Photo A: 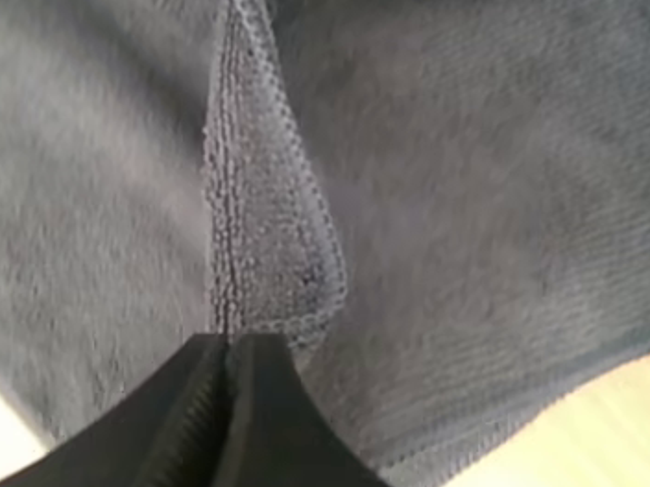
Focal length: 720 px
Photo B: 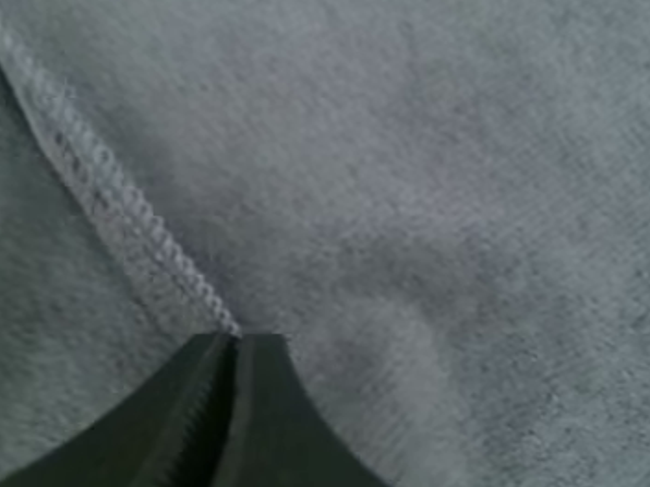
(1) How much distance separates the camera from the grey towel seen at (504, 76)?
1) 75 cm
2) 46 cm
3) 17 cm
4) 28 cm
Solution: 3
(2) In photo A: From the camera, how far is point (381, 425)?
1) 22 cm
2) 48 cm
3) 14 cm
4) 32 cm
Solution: 1
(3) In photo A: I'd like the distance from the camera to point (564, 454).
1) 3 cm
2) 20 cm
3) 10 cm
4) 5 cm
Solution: 2
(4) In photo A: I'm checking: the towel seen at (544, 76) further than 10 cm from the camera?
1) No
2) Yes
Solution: 2
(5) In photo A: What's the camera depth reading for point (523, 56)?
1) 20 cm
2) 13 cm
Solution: 1
